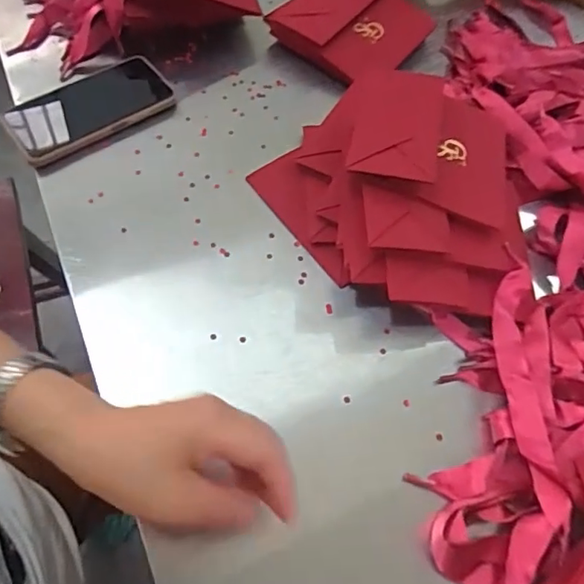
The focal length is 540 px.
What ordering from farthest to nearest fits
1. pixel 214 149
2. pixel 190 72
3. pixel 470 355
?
pixel 190 72 → pixel 214 149 → pixel 470 355

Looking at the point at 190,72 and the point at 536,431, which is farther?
the point at 190,72

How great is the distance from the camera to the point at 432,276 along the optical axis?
0.443 meters

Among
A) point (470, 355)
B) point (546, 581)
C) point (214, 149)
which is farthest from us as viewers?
point (214, 149)

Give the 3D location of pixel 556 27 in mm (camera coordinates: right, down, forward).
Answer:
(331, -336, 693)

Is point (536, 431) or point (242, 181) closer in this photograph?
point (536, 431)

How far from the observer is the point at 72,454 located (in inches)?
11.57

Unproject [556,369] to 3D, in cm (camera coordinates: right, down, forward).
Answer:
(19.8, 5.6, 44.6)

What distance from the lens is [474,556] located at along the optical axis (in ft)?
1.320

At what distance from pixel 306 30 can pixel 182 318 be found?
35.3 cm

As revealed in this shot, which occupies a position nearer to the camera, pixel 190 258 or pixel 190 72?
pixel 190 258

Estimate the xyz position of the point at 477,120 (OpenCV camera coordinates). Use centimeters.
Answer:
(17.4, -16.5, 52.4)

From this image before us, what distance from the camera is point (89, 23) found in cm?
53.6

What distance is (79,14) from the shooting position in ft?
1.754

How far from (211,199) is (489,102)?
31.1 centimetres

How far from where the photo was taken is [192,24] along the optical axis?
56.5 centimetres

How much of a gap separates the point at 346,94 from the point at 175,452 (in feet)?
1.367

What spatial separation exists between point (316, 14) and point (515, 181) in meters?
0.277

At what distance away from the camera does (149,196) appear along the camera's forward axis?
19.08 inches

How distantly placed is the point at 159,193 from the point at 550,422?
1.204 ft

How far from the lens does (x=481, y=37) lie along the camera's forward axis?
0.625 metres

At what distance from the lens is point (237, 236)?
48.3 cm

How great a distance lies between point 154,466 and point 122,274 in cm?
20.6
